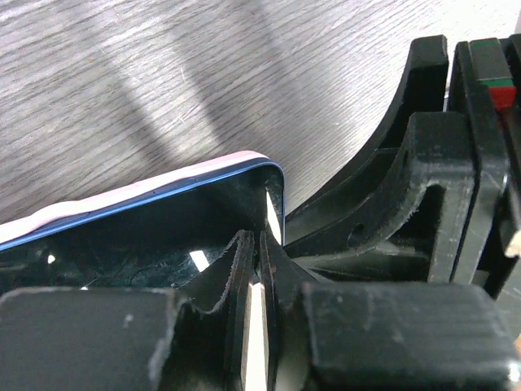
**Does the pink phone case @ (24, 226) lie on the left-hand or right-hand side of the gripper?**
Going by the photo, left.

